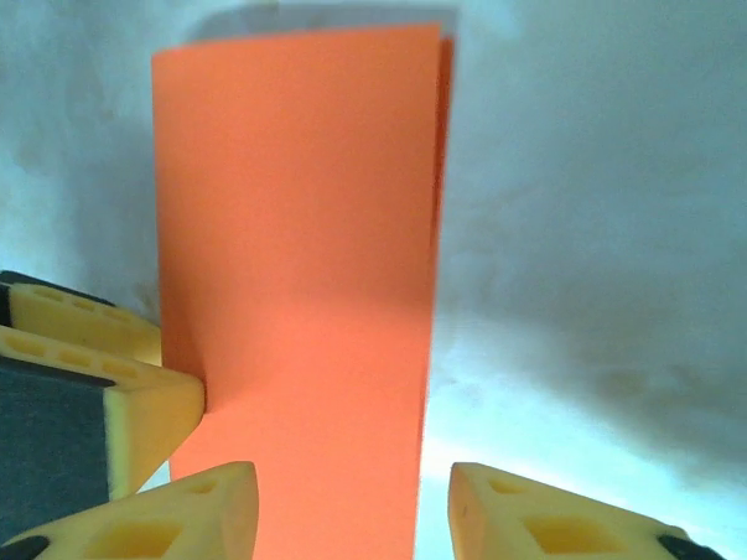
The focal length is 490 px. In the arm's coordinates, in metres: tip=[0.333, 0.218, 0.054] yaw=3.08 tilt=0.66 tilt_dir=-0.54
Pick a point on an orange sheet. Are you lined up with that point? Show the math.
Orange sheet: at (299, 143)
Where the gripper would land if lowered straight down: (446, 414)
Offset right in the image ≈ -0.038 m
Offset up in the image ≈ 0.071 m
Image right, in the arm's axes = (cos(yaw), sin(yaw)) = (cos(3.08), sin(3.08)) = (-0.998, 0.062)
Image up, in the arm's axes = (-sin(yaw), cos(yaw)) = (-0.062, -0.998)
Move = offset right · image right + offset up · image up = -0.038 · (-0.998, 0.062) + 0.071 · (-0.062, -0.998) = (0.034, -0.073) m
Target = tip + move = (0.333, 0.218) + (0.034, -0.073) = (0.367, 0.145) m
Length of the move = √(0.034² + (-0.073)²) = 0.081 m
Lined up (within 0.02 m)? 0.081 ≥ 0.02, so no
